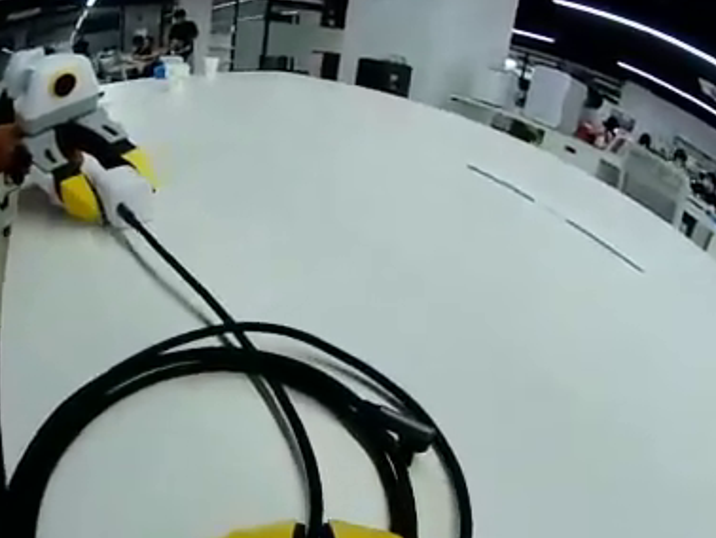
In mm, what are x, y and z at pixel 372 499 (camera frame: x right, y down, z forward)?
(7, 82, 127)

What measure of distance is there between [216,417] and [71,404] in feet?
0.213

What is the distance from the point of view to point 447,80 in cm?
297.7

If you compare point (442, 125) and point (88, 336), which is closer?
point (88, 336)

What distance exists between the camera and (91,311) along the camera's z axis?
0.603ft

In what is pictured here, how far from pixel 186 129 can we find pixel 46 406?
532 mm

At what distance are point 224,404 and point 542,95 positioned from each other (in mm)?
2769

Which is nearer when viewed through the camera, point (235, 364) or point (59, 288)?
point (235, 364)

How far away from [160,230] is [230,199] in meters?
0.076

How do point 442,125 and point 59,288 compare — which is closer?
point 59,288

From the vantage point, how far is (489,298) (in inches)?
10.43

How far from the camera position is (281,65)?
673.0 cm

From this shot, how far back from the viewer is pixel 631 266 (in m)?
0.420

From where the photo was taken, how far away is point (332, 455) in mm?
140

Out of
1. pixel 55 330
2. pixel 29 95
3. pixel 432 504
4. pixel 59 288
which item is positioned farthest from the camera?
pixel 29 95

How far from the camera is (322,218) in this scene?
1.058 feet

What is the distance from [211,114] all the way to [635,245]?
29.54 inches

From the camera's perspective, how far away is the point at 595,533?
12.3cm

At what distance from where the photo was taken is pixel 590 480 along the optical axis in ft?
0.483

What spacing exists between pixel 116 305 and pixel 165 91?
1.097m

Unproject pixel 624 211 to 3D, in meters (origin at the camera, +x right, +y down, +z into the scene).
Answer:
(0.567, -0.153, 0.717)

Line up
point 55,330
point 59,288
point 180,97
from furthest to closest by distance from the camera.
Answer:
point 180,97 > point 59,288 > point 55,330

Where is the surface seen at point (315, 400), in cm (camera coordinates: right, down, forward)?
(-1.8, 5.5, 16.2)
